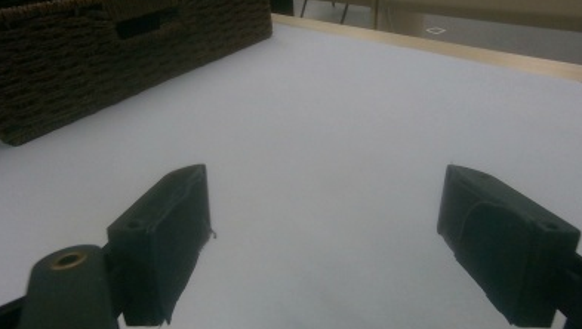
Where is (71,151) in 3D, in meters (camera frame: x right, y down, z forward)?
(-0.213, -0.012, 0.314)

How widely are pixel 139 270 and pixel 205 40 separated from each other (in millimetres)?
420

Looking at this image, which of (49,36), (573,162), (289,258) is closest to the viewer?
(289,258)

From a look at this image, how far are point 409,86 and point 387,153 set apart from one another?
122mm

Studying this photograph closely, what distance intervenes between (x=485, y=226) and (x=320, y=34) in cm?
47.5

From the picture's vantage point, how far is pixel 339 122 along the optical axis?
1.019 ft

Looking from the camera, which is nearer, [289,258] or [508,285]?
[508,285]

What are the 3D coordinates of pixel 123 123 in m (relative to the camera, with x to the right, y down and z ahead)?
(-0.179, -0.044, 0.346)

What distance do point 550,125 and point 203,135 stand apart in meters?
0.316

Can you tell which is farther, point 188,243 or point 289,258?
point 289,258

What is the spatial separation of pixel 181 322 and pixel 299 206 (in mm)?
104

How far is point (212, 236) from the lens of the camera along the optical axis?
220 millimetres

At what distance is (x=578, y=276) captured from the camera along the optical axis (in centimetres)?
6.2

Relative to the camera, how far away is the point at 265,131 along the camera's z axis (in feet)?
1.023

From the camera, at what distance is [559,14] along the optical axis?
1198mm

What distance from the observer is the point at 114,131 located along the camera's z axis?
13.26 inches

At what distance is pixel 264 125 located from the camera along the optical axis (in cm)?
31.9

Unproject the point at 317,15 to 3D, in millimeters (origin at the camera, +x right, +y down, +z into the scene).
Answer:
(211, -1172, 2512)

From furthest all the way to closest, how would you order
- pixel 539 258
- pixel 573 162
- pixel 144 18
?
pixel 144 18
pixel 573 162
pixel 539 258

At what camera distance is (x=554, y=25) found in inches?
48.23

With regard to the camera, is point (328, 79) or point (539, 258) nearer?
point (539, 258)

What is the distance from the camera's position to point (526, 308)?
0.068 metres
